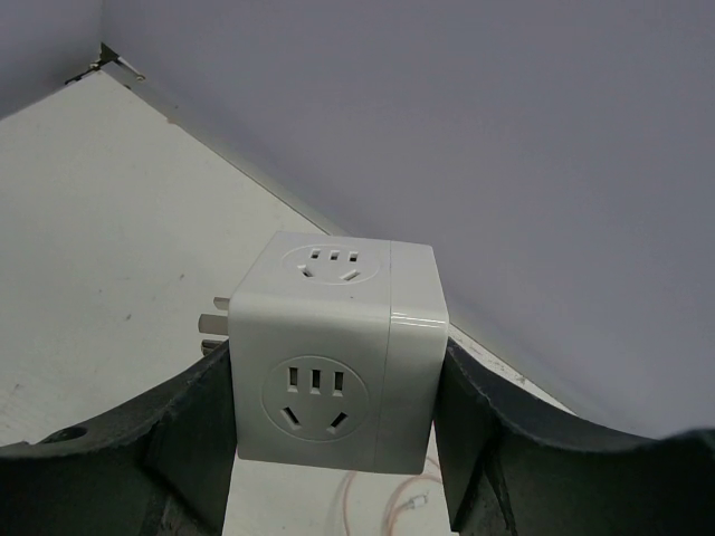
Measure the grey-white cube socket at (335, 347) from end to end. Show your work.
Real size ≈ 7.5 cm
Edges: (325, 466), (346, 238)
Apparent size = √((346 − 325)² + (466 − 238)²) = 229 px
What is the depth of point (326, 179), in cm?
54.5
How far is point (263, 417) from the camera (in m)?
0.12
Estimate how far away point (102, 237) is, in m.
0.40
